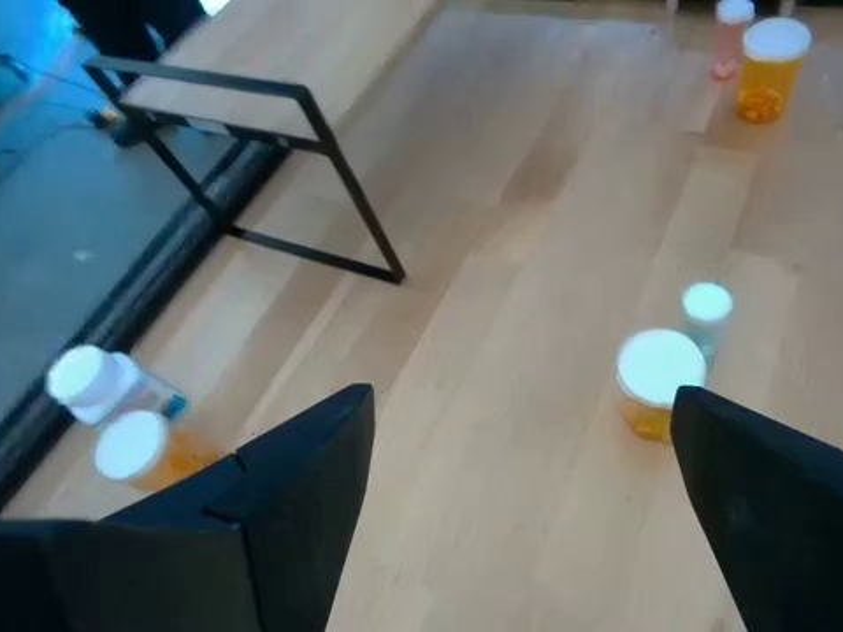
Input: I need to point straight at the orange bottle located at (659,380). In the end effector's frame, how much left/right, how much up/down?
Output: right: 0.090 m, down: 0.078 m
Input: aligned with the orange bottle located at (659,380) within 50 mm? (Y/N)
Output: N
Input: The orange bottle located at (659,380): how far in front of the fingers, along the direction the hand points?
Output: 0.178 m
